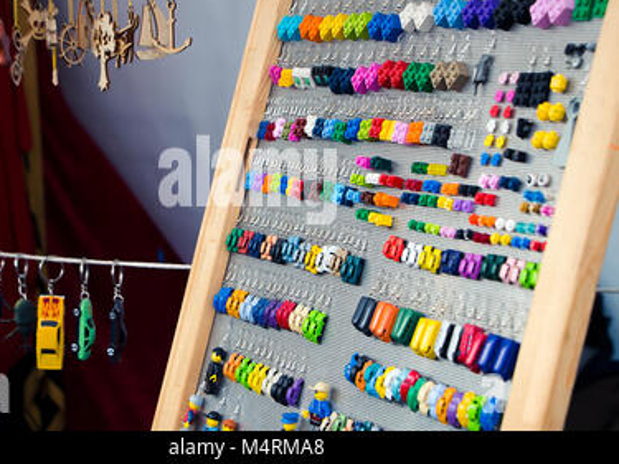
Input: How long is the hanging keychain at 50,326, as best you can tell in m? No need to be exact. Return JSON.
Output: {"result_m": 0.1}
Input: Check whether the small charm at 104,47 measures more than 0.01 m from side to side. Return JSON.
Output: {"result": true}
